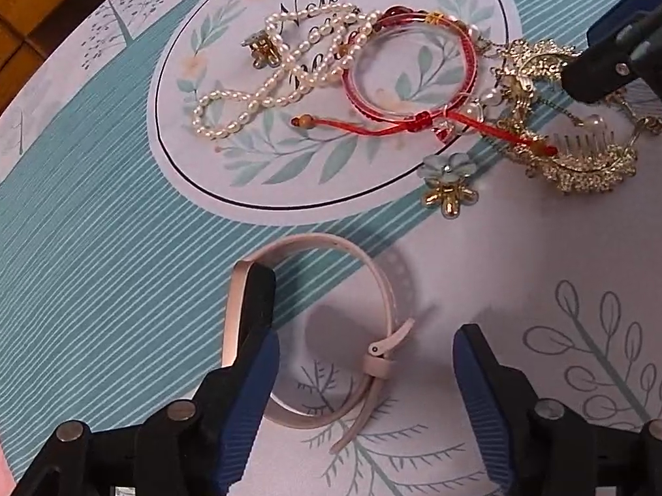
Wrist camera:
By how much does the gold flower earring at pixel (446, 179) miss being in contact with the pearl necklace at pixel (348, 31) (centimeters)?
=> 5
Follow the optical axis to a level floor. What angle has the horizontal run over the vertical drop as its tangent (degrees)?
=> 22
